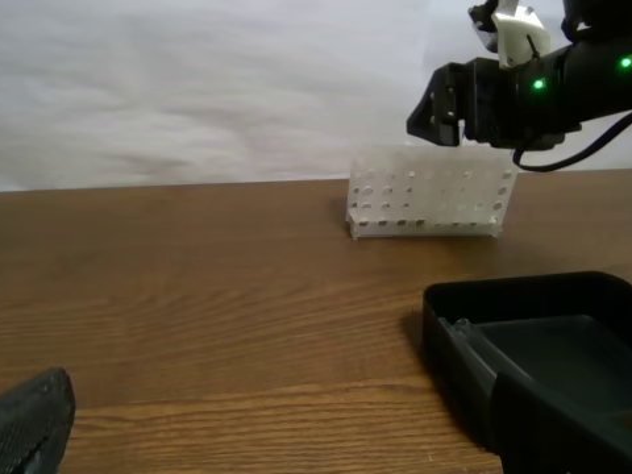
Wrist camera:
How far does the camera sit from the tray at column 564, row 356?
~36.0 cm
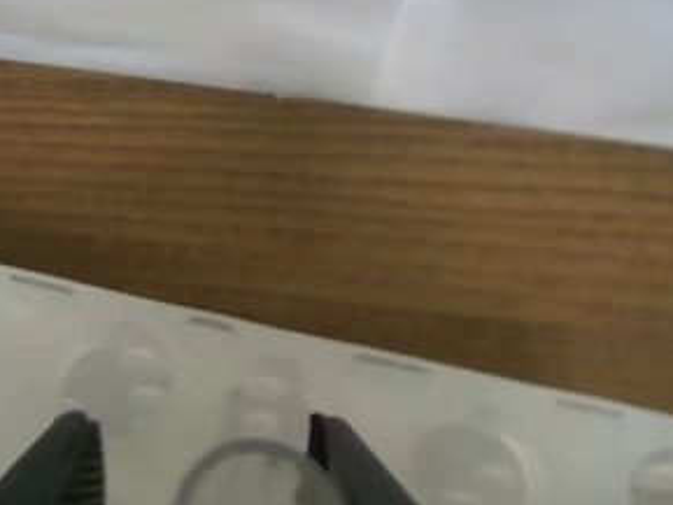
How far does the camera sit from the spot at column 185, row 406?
~11.6 cm
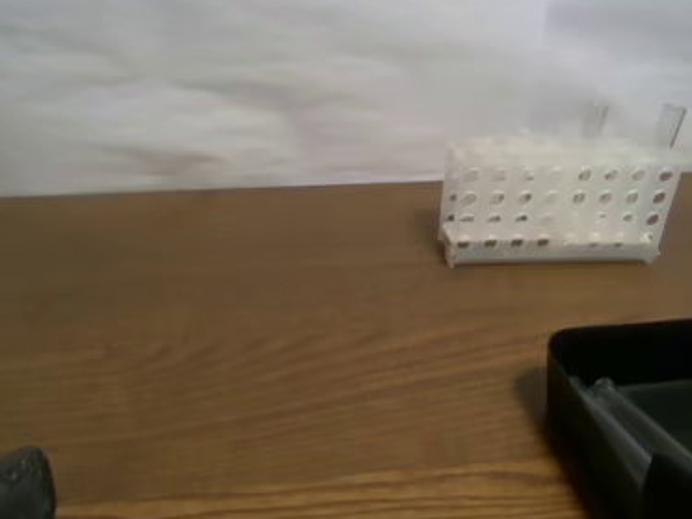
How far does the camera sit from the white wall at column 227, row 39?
~55.7 cm
